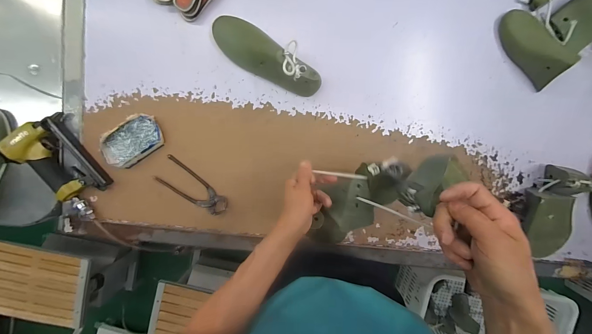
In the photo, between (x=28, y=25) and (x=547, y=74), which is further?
(x=28, y=25)

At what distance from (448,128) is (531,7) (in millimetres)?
293

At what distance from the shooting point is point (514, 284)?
22.4 cm

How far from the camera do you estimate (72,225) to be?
1.948ft

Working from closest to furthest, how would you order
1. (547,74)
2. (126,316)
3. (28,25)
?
(547,74), (28,25), (126,316)

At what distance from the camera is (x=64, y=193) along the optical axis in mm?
554

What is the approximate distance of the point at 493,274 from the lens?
23.2 cm

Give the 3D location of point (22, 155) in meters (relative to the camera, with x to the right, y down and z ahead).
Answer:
(-0.580, -0.025, 0.534)

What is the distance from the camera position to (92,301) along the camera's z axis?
107.6 centimetres

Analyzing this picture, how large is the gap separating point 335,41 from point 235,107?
26.7 centimetres

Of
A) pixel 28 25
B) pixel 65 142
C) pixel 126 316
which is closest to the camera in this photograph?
pixel 65 142

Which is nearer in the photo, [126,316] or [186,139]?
[186,139]

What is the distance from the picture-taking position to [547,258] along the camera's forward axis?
57.3 cm

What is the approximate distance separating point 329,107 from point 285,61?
14.6 cm

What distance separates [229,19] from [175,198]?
40.8 cm

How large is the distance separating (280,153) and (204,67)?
251mm

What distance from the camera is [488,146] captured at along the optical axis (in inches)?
22.07

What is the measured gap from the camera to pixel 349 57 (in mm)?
557

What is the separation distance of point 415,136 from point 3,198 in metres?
0.955

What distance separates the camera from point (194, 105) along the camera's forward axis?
55.6cm

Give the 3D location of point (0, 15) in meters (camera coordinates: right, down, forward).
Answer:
(-0.746, -0.381, 0.635)

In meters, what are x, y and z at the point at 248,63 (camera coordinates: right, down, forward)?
(-0.100, -0.218, 0.530)

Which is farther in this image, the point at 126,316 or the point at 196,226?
the point at 126,316
